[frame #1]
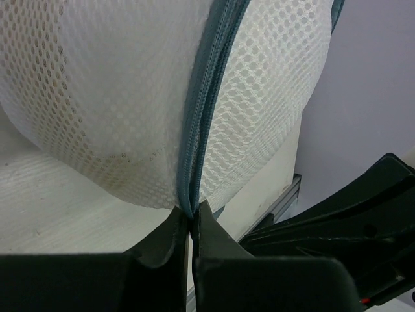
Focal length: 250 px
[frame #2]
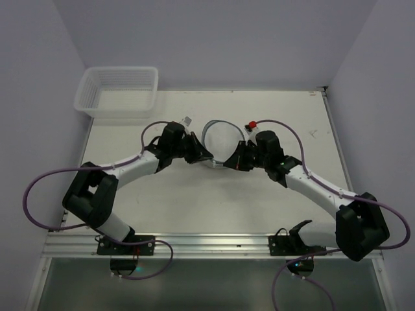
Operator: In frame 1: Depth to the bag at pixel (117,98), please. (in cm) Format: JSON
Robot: {"answer_cm": 9.8}
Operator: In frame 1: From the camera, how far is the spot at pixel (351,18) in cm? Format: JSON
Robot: {"answer_cm": 55.0}
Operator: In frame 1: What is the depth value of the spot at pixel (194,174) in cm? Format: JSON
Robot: {"answer_cm": 10.5}
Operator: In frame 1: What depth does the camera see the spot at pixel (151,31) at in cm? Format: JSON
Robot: {"answer_cm": 9.2}
